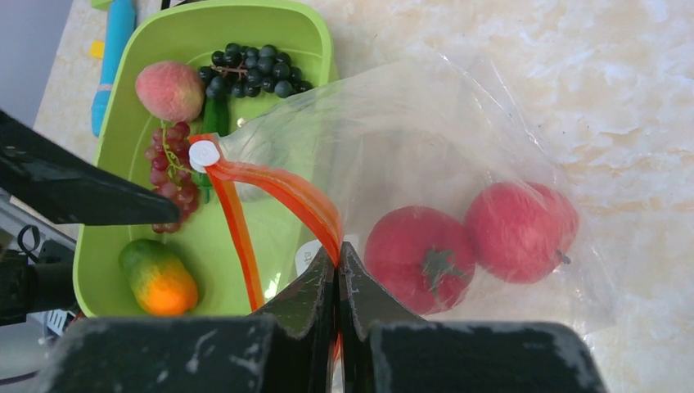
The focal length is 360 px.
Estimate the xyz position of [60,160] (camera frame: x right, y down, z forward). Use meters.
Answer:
(-0.125, -0.017, 0.152)

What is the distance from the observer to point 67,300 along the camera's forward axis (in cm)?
47.2

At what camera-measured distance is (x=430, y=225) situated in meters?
0.250

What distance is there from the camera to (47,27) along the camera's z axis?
0.616 meters

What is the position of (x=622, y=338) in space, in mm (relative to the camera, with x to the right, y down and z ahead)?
(210, 106, 266)

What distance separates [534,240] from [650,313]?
0.122 m

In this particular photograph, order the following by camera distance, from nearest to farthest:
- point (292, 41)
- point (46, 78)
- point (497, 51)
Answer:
point (497, 51) < point (292, 41) < point (46, 78)

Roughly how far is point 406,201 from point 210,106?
25.6 centimetres

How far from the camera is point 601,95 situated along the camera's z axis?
0.291 metres

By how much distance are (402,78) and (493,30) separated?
0.306 ft

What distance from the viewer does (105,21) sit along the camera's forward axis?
0.559 m

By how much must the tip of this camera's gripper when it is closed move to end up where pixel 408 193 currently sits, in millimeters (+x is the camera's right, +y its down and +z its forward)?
(63, -26, 193)

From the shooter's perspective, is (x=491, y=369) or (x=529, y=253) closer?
(x=491, y=369)

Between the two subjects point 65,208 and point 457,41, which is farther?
point 457,41

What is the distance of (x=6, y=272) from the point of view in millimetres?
399

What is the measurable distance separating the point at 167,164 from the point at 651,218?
46.6cm

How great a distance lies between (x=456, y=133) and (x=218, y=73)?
277mm

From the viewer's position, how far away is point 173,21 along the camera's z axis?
1.282 feet

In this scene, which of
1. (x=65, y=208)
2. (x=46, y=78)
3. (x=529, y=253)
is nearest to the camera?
(x=65, y=208)

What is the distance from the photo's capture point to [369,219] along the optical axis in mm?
348

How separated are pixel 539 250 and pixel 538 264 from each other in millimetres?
10

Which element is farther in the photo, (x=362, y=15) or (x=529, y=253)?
(x=362, y=15)

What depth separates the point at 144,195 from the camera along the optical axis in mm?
164

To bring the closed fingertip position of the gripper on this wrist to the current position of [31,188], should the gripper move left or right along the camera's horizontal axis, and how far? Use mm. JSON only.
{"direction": "left", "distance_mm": 139}

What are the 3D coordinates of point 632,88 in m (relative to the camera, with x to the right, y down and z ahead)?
(0.231, -0.090, 0.283)

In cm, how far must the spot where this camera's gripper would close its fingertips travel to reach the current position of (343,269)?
3.8

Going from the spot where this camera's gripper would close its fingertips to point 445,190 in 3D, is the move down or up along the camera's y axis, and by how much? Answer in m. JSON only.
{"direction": "up", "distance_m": 0.029}
